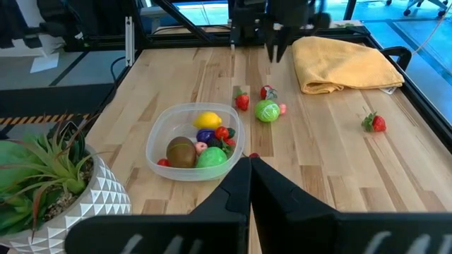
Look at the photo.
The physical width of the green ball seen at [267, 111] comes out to 50 mm.
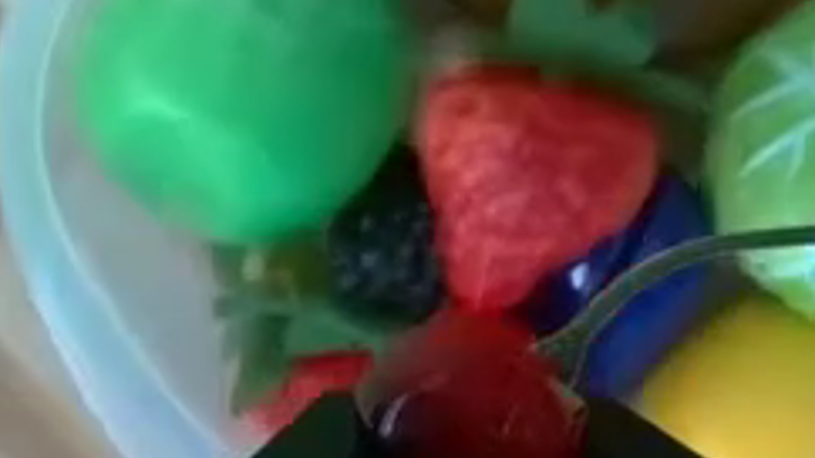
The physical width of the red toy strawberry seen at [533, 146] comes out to 33 mm.
